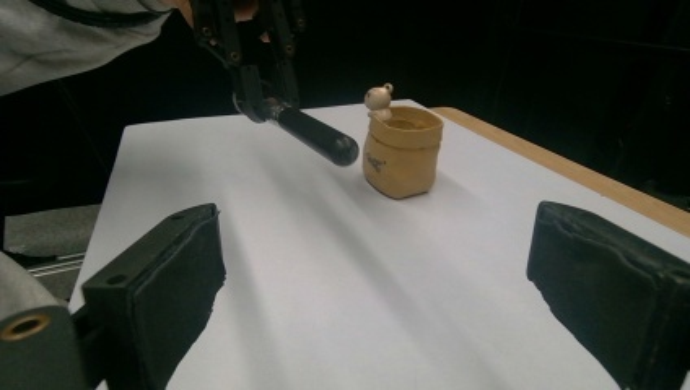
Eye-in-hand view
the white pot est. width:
Not in the image.
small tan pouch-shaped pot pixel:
column 399, row 151
